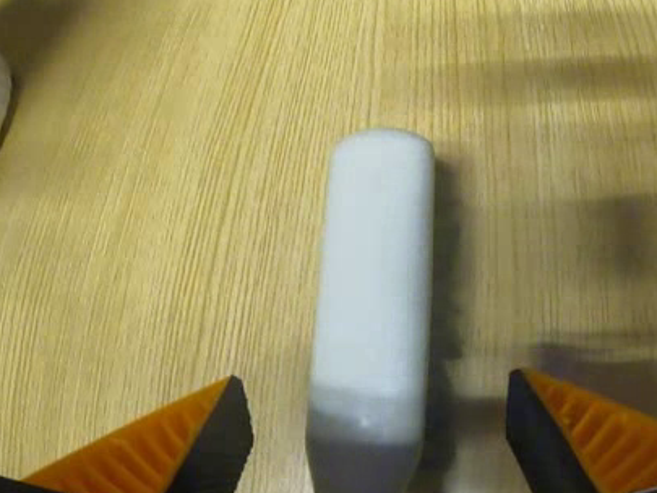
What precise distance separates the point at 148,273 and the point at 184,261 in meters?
0.019

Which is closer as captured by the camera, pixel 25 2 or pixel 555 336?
pixel 555 336

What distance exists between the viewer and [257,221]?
0.719 ft

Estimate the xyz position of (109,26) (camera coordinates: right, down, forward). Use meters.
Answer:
(-0.144, -0.159, 0.299)

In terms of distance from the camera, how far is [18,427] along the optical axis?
0.737 ft

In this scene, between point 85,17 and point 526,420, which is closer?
point 526,420

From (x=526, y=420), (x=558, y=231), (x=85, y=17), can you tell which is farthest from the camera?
(x=85, y=17)

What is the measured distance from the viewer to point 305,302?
7.93 inches

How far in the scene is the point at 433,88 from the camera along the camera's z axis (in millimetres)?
212

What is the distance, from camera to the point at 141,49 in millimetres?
278

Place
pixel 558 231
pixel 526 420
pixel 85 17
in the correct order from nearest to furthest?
pixel 526 420
pixel 558 231
pixel 85 17

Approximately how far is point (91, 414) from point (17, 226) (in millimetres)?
131

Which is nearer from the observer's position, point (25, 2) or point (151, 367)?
point (151, 367)

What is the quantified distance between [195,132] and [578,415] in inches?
8.26

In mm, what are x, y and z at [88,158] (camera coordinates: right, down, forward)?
(-129, -52, 262)

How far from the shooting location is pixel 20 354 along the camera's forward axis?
9.35 inches

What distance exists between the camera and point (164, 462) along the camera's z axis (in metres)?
0.103

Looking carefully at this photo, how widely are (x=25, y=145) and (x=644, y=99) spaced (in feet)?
1.088

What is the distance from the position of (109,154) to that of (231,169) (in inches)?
3.06

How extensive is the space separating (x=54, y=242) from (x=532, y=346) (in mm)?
230

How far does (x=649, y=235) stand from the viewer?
16.7 centimetres

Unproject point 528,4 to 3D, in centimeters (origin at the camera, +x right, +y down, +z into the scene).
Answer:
(9.3, -12.6, 21.2)

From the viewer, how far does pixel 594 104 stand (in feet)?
0.616
